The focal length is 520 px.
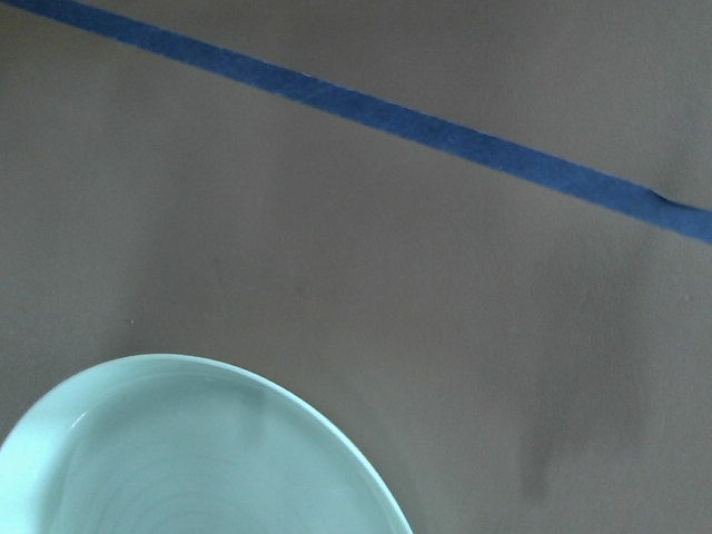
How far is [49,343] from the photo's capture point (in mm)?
217

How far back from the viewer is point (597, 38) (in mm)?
162

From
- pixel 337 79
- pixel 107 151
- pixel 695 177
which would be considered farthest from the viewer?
pixel 107 151

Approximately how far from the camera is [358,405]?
0.601 feet

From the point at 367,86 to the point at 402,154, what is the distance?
0.027 m

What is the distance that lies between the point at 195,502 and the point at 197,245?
98 mm

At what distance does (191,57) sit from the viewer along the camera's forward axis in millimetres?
199

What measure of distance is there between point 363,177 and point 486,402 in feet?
0.287

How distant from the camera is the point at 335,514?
7.07 inches

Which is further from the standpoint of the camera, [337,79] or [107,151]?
[107,151]

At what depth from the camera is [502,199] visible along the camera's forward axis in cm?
17.0

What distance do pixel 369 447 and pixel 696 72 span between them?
6.25 inches

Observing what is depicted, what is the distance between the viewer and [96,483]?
207mm

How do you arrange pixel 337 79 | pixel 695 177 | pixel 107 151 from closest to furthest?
pixel 695 177
pixel 337 79
pixel 107 151

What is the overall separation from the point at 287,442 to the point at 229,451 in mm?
24

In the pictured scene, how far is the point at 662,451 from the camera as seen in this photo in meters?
0.159

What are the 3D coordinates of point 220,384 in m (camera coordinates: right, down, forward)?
(-0.050, 0.042, 0.189)

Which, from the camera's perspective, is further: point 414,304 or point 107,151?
point 107,151

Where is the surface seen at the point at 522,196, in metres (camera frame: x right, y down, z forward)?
(0.054, -0.024, 0.169)

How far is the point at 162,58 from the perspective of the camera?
202 mm

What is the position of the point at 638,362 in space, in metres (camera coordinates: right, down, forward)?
(0.087, 0.029, 0.160)

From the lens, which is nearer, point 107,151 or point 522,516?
point 522,516

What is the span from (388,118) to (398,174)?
0.77 inches
